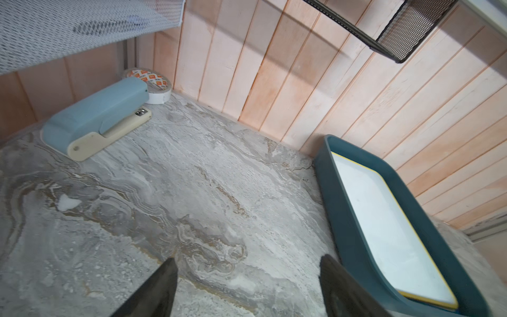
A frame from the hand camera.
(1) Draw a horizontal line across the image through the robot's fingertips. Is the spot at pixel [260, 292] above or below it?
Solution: Below.
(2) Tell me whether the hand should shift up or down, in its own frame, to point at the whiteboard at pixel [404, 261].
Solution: down
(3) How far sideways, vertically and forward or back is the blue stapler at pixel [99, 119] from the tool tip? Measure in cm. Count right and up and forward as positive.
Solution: [-20.4, +2.8, +17.8]
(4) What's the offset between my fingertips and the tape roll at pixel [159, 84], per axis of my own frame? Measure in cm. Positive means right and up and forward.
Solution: [-19.6, +5.5, +35.7]
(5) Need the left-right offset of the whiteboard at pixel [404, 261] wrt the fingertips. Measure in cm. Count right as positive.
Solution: +30.1
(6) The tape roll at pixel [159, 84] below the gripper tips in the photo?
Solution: No.
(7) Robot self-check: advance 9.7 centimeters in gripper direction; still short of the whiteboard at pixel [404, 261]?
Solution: Yes.
